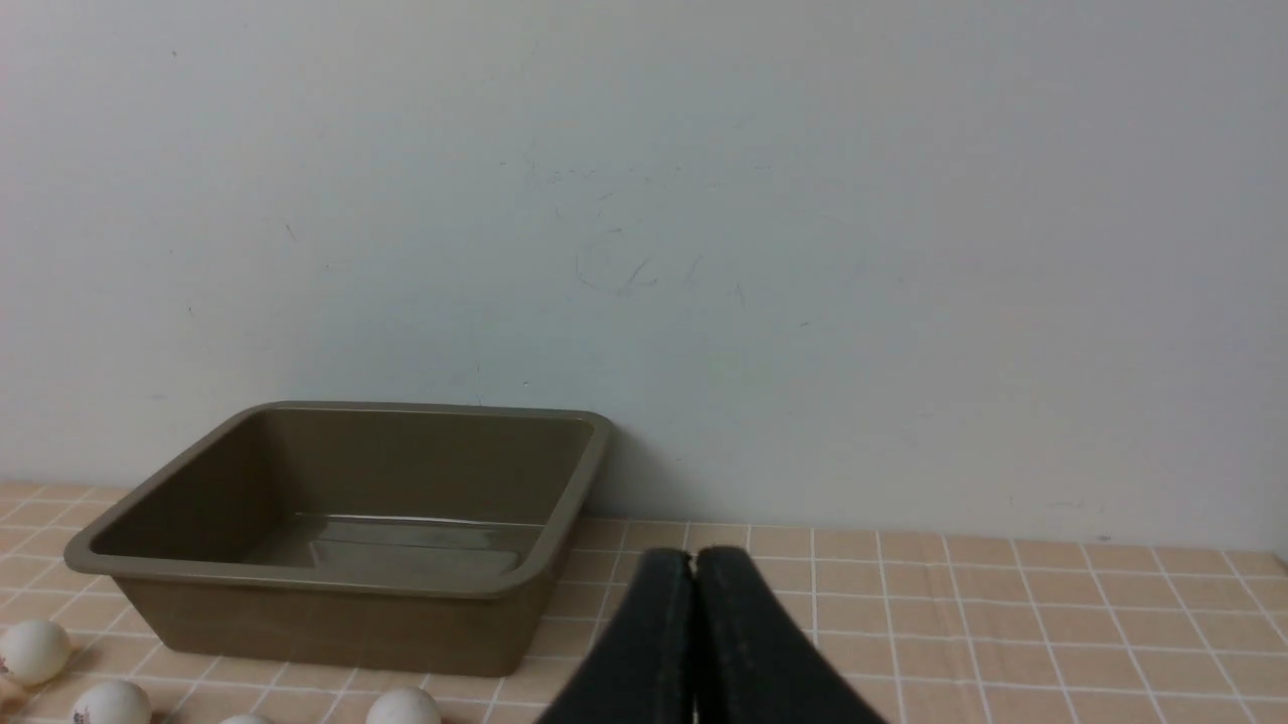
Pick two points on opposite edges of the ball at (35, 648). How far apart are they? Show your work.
True size ≈ 3.8 cm
Edges: (35, 620), (35, 684)
Apparent size = 684 - 620 = 64 px
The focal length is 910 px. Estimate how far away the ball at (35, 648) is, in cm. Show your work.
Distance = focal length * true size / apparent size = 910 * 3.8 / 64 = 54.0 cm
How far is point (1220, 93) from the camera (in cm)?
53.6
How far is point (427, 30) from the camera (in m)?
0.602
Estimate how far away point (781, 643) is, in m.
0.089
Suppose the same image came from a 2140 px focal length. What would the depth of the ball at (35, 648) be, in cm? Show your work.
Distance = focal length * true size / apparent size = 2140 * 3.8 / 64 = 127.1 cm
